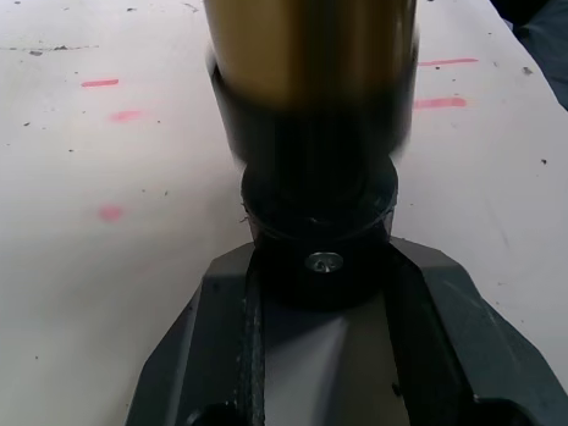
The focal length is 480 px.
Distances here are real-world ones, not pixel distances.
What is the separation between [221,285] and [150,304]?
0.089ft

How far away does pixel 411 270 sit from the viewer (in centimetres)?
7.9

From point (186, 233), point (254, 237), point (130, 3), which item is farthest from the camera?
point (130, 3)

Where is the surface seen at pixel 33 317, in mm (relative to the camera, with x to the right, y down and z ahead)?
(-50, 21, 95)

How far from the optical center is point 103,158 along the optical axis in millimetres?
123

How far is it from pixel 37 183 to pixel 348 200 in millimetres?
83

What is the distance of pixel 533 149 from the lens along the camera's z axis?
12.8cm

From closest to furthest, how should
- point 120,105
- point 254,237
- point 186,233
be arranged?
point 254,237, point 186,233, point 120,105

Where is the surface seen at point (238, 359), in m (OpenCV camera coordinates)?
(-0.006, 0.019, 0.063)

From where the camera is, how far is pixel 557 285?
0.334ft

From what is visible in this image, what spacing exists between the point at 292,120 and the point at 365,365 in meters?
0.051

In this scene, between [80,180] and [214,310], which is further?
[80,180]

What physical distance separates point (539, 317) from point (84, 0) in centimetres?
17.4

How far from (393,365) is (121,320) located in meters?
0.053

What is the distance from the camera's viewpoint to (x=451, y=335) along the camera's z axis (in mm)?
65

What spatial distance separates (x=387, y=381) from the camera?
89 mm

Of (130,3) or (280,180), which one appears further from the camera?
(130,3)

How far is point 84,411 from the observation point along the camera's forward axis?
8.4 centimetres

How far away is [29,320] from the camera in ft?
0.310

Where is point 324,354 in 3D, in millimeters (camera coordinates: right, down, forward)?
(8, 27, 92)

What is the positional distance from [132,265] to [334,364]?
47mm

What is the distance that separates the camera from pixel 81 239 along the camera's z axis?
106 millimetres

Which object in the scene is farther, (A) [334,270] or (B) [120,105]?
(B) [120,105]
